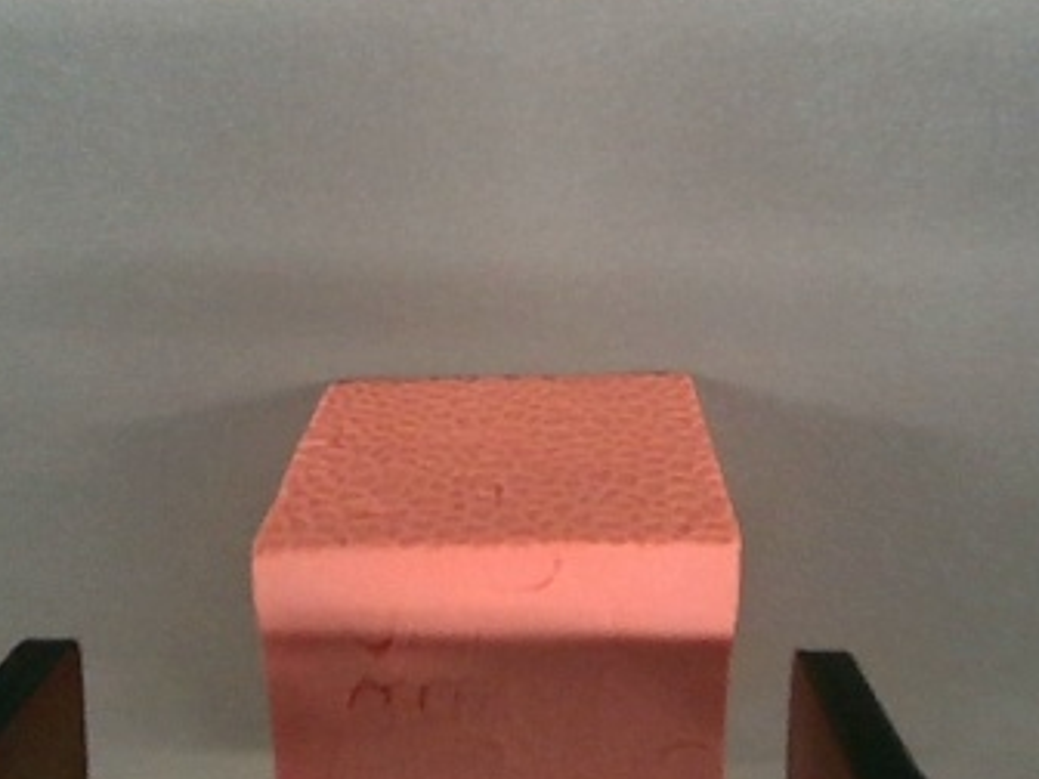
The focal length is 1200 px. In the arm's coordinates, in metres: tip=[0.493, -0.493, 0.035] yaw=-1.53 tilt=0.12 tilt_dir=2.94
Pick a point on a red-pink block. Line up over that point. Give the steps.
Red-pink block: at (499, 557)
Going straight down, the gripper lands at: (438, 716)
Offset right in the image ≈ 0.010 m
Offset up in the image ≈ 0.032 m
Image right, in the arm's axes = (cos(yaw), sin(yaw)) = (cos(-1.53), sin(-1.53)) = (0.041, -0.999)
Image up, in the arm's axes = (-sin(yaw), cos(yaw)) = (0.999, 0.041)
Move = offset right × image right + offset up × image up = 0.010 × (0.041, -0.999) + 0.032 × (0.999, 0.041) = (0.032, -0.009) m
New position = tip + move = (0.493, -0.493) + (0.032, -0.009) = (0.525, -0.502) m
Distance to move = √(0.032² + (-0.009)²) = 0.033 m
Lined up to begin with (within 0.02 m)? 0.033 ≥ 0.02, so no
